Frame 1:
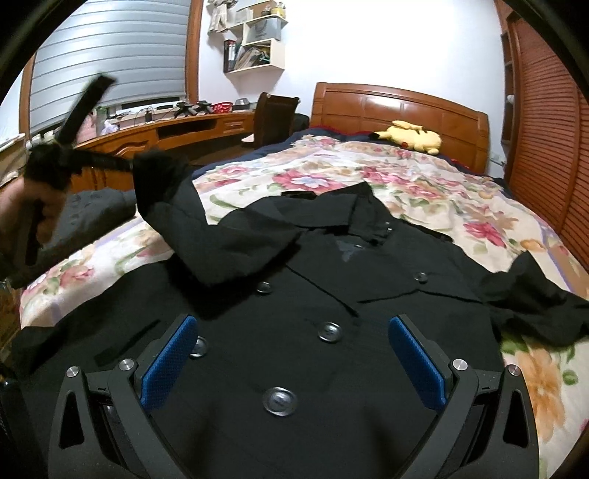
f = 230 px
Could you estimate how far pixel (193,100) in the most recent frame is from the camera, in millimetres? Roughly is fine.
It's roughly 1451 millimeters from the lens.
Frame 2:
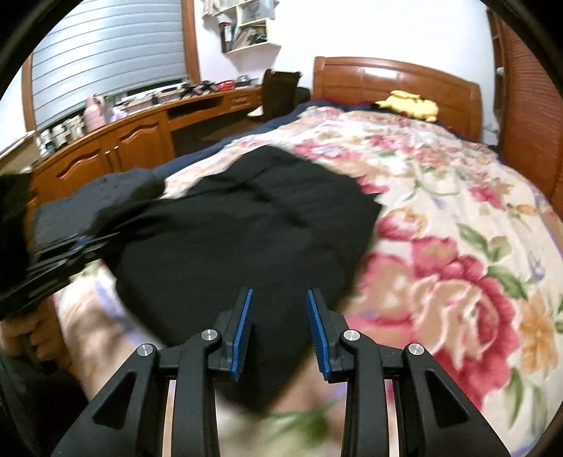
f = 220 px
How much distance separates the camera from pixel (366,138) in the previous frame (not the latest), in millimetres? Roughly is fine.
I'd estimate 1299 millimeters.
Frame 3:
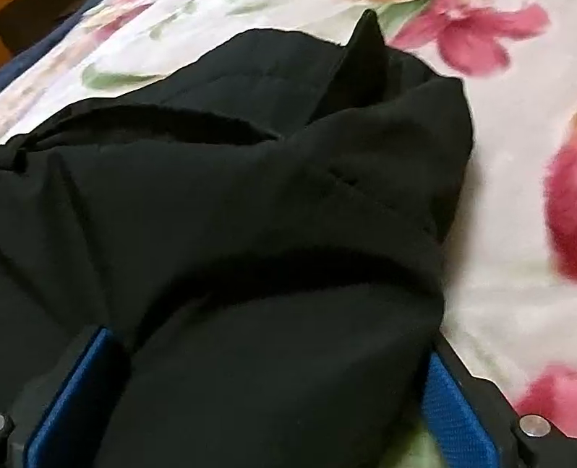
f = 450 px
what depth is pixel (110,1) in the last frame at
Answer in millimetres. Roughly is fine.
Close to 511 millimeters.
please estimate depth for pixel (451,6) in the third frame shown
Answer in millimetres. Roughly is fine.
I'd say 244 millimeters.
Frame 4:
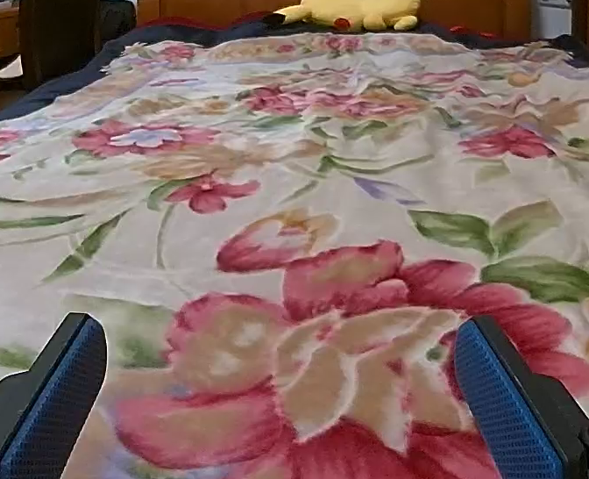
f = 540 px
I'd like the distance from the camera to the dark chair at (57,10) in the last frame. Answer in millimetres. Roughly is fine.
Maybe 1295 millimeters.
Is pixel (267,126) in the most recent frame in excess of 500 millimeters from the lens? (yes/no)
Yes
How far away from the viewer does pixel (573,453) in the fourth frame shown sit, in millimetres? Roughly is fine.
Around 71 millimeters.
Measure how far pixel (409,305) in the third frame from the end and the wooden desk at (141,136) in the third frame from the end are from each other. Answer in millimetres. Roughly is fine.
About 1297 millimeters, straight-line.
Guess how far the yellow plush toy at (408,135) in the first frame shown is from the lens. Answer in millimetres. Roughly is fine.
The depth is 1194 millimeters.
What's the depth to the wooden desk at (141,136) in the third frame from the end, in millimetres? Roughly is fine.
Estimated at 916 millimeters.
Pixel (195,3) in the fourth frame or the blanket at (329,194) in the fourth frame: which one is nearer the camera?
Looks like the blanket at (329,194) in the fourth frame.
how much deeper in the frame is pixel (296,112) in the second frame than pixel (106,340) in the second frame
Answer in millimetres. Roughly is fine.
It's 1121 millimeters farther away.
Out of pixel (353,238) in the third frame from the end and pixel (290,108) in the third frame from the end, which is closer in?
I'd say pixel (353,238) in the third frame from the end.
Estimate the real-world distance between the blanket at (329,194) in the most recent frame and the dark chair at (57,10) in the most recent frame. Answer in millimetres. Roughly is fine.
They're about 1159 millimeters apart.
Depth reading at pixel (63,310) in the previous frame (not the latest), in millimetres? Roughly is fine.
Roughly 132 millimeters.
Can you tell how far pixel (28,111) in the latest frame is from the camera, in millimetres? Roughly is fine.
It's about 1015 millimeters away.
